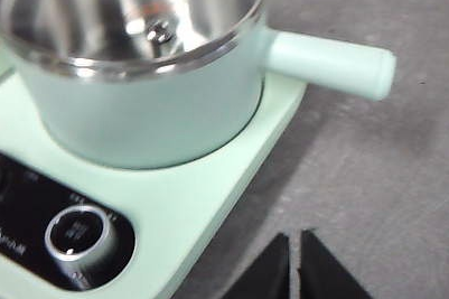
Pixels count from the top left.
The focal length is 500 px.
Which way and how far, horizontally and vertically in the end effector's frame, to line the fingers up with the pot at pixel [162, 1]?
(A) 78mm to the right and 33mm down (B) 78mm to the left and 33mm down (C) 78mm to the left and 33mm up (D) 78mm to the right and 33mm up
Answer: (C)
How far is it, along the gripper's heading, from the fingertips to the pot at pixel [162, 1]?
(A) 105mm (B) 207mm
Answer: (B)
